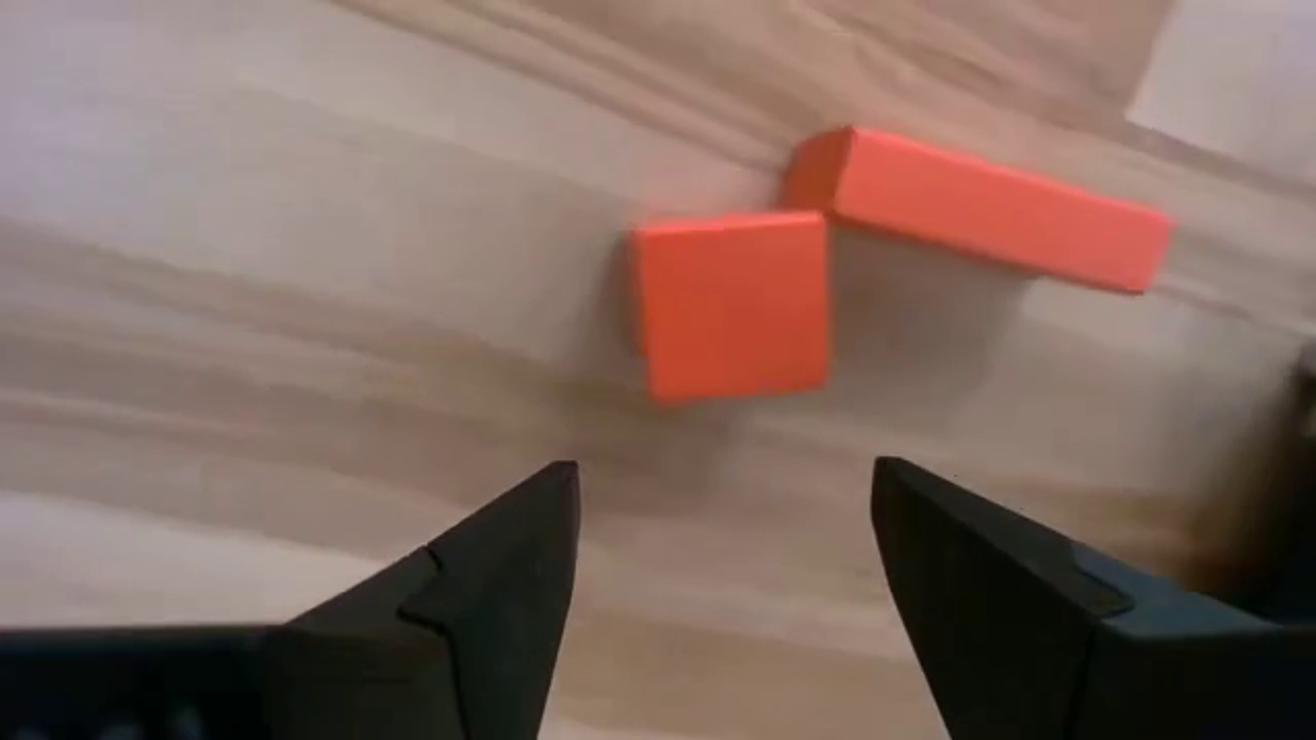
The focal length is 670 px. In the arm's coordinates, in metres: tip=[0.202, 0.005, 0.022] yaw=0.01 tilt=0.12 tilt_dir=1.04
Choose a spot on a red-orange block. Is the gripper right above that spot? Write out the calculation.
Red-orange block: pixel (733, 301)
Where the gripper would land: (710, 414)
Offset right in the image ≈ -0.001 m
Offset up in the image ≈ 0.029 m
Image right, in the arm's axes = (cos(yaw), sin(yaw)) = (cos(0.01), sin(0.01)) = (1.000, 0.010)
Image up, in the arm's axes = (-sin(yaw), cos(yaw)) = (-0.010, 1.000)
Move = offset right * image right + offset up * image up = -0.001 * (1.000, 0.010) + 0.029 * (-0.010, 1.000) = (-0.001, 0.029) m
Goal = tip + move = (0.202, 0.005) + (-0.001, 0.029) = (0.201, 0.034) m
Length of the move = sqrt((-0.001)^2 + 0.029^2) = 0.029 m
Lined up (within 0.02 m)? 0.029 >= 0.02, so no
